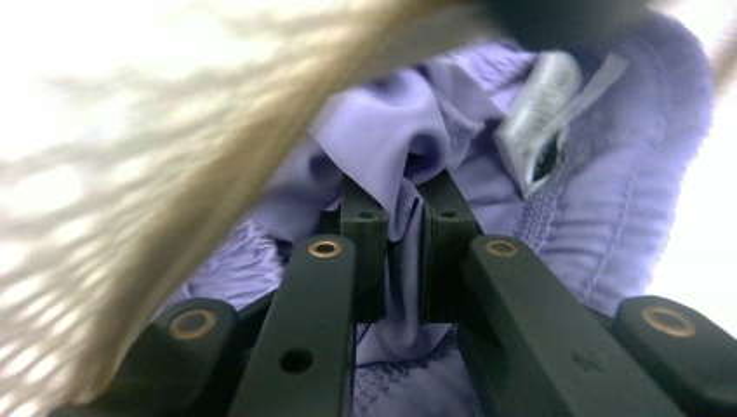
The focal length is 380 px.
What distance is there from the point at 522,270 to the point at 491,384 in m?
0.019

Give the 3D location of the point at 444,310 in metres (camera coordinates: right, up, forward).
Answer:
(0.016, -0.021, 0.080)

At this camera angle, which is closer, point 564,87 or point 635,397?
point 635,397

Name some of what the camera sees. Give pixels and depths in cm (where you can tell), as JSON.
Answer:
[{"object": "white tag", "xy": [543, 103], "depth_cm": 11.6}, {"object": "lilac garment", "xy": [600, 218]}]

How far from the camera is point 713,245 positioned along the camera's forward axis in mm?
112

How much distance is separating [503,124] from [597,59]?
0.040 m

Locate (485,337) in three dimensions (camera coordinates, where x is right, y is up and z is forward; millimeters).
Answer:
(20, -22, 64)

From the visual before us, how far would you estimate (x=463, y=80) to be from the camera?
0.357ft

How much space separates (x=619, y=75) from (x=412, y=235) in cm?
9.1

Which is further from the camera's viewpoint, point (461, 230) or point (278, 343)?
point (461, 230)

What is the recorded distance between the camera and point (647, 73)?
0.115m

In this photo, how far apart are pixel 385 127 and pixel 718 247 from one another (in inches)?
4.23

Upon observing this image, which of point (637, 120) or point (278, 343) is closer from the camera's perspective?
point (278, 343)

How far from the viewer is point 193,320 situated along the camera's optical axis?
0.185 feet

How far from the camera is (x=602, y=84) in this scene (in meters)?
0.121

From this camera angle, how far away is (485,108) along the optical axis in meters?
0.113

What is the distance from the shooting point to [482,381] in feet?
0.208

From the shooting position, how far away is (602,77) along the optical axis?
12.1cm
